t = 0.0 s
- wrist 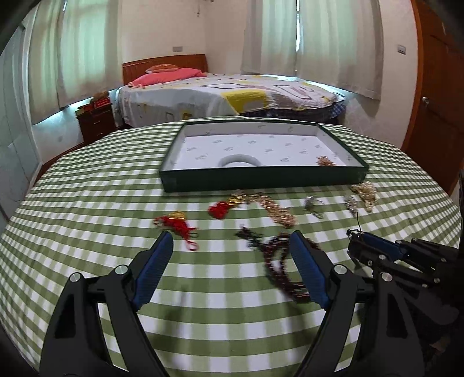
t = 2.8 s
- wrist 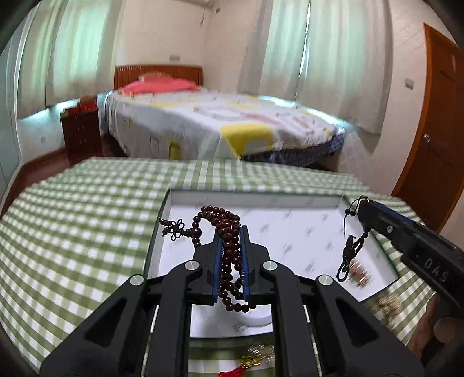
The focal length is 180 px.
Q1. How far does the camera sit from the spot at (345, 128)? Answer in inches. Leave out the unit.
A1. 54.0

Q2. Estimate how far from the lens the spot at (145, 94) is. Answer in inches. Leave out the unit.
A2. 57.3

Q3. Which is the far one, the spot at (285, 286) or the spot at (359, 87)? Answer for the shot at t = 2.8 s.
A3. spot at (359, 87)

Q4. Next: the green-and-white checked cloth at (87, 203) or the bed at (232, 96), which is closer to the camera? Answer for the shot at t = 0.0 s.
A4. green-and-white checked cloth

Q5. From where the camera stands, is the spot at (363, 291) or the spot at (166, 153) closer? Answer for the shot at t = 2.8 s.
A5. spot at (363, 291)

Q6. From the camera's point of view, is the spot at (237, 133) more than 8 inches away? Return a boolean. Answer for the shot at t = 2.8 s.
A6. True

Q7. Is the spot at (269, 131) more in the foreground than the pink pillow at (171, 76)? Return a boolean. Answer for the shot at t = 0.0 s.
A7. True

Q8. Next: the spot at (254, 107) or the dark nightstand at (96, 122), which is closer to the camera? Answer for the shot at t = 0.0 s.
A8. spot at (254, 107)

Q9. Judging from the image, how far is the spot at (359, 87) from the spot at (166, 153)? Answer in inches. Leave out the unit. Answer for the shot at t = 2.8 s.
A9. 63.2

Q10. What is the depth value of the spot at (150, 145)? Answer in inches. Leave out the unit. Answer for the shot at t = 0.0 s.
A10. 14.7

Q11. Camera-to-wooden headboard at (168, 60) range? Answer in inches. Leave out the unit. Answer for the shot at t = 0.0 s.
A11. 79.5

